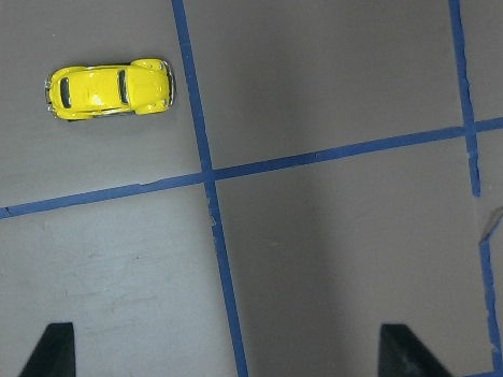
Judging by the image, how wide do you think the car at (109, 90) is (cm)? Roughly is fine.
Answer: My estimate is 4 cm.
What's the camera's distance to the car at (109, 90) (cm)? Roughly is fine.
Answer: 42 cm from the camera.
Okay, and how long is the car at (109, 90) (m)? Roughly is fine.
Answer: It's about 0.11 m long.
